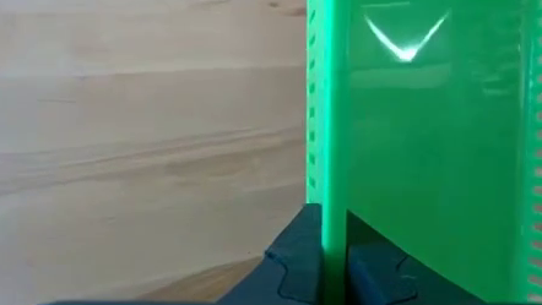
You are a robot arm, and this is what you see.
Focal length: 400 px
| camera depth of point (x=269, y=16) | 32 cm |
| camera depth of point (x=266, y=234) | 27 cm |
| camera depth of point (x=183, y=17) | 29 cm |
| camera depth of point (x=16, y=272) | 22 cm |
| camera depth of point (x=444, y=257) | 20 cm |
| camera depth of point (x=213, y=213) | 26 cm |
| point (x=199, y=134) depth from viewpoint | 27 cm |
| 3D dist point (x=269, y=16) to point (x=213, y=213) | 16 cm |
